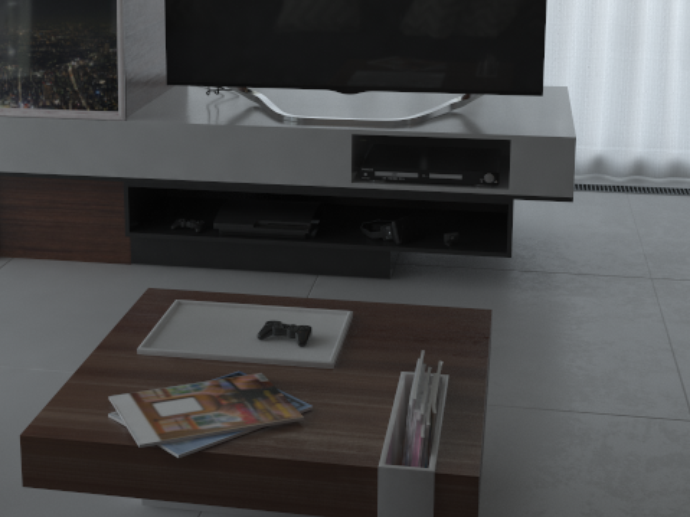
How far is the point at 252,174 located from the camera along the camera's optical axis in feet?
13.2

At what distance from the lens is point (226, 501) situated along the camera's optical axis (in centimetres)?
223

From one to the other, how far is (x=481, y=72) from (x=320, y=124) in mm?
538

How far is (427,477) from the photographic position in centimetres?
216

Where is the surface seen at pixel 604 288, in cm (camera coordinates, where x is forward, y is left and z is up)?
(409, -81, -9)

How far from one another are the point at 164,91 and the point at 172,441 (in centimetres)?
251

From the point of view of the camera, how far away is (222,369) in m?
2.55

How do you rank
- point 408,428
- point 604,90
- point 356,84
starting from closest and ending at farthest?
point 408,428, point 356,84, point 604,90

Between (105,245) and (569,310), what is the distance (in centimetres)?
152

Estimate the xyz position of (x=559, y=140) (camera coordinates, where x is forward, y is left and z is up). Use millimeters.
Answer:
(3870, -643, 358)

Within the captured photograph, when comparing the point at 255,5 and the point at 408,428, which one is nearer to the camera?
the point at 408,428

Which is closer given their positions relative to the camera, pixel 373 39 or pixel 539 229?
pixel 373 39

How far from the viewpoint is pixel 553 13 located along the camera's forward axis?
5.24 meters

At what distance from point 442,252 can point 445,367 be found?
1.47 m

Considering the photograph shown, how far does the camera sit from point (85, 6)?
398cm

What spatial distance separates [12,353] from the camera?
11.5 feet

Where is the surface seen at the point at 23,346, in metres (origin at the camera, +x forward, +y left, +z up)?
(3.55, 0.90, -0.25)

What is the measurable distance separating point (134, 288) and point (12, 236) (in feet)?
1.83

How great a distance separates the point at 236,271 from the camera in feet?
13.8

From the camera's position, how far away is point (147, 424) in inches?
89.5

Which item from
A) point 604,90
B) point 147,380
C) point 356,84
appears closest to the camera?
point 147,380

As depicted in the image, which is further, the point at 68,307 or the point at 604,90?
the point at 604,90

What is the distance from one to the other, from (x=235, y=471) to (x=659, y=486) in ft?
3.57
